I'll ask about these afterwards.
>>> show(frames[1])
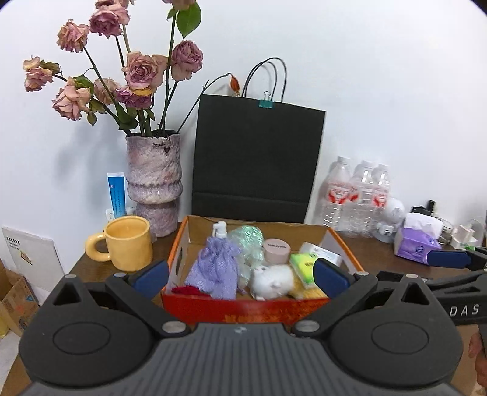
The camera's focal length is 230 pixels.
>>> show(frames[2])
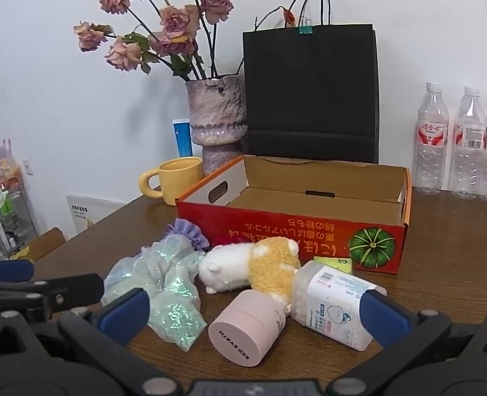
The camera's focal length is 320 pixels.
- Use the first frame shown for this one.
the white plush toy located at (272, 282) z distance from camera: 33.5 cm.
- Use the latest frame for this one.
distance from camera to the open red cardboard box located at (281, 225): 41.2 cm.
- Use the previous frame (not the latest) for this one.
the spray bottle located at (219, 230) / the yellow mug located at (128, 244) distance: 17.0 cm.
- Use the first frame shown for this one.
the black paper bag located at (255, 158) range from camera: 44.3 cm.
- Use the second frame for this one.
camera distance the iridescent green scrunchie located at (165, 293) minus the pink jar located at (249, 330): 7.6 cm.
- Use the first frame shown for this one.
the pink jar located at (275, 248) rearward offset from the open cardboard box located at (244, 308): 14.7 cm.
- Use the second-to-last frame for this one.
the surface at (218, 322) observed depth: 30.0 cm.
